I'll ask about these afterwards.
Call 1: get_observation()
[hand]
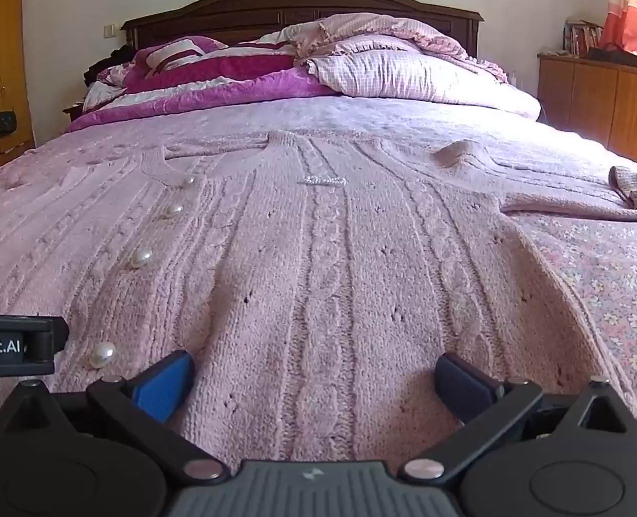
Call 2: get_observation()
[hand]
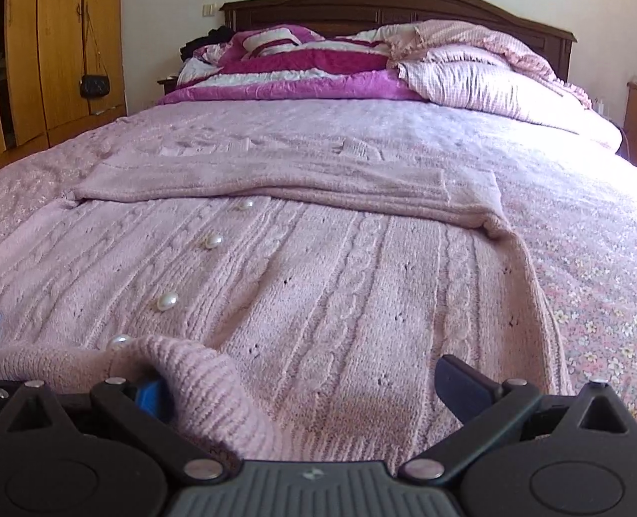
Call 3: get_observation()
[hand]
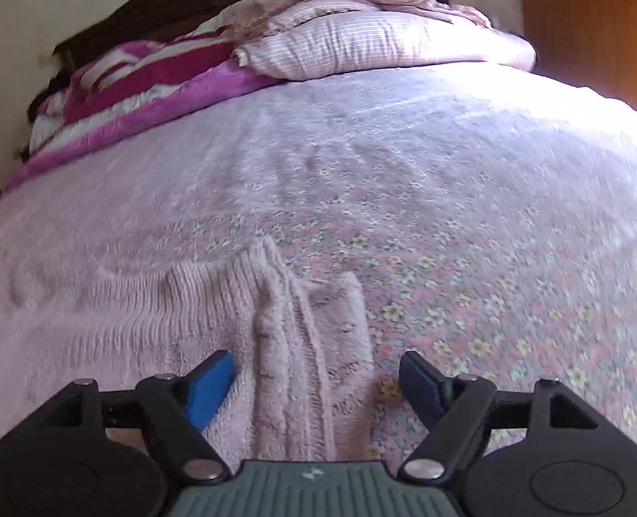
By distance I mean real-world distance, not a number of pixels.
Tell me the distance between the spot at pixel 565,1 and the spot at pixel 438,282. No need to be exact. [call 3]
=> Roughly 2.02 m
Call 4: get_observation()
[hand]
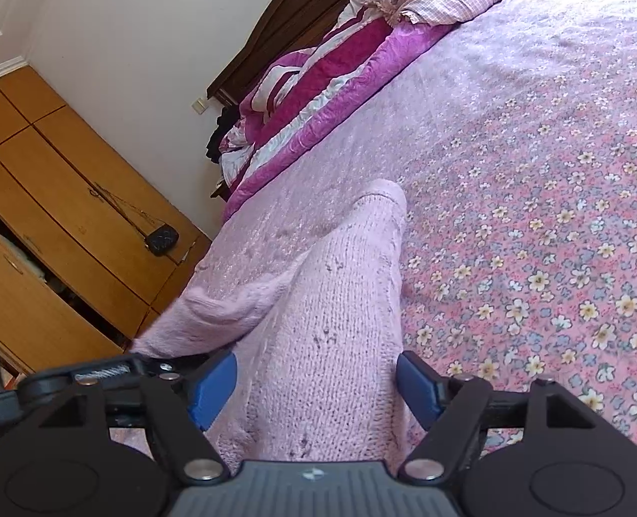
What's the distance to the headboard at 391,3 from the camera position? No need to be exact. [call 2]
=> Roughly 1.78 m
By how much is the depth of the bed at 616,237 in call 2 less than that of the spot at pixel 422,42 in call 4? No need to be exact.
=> 0.59 m
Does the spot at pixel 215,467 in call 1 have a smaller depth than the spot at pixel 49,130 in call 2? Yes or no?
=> Yes
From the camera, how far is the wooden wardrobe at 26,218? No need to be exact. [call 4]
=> Roughly 1.73 m
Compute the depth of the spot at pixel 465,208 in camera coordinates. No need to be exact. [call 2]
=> Roughly 0.31 m
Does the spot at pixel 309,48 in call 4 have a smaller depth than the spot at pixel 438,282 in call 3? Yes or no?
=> No
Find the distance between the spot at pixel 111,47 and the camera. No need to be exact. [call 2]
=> Roughly 2.17 m
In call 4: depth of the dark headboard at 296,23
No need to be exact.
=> Roughly 1.74 m
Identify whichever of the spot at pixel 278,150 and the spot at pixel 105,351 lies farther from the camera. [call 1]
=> The spot at pixel 278,150
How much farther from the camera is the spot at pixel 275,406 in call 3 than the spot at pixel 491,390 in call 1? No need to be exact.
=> 0.05 m
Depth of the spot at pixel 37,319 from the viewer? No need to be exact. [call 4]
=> Roughly 1.55 m
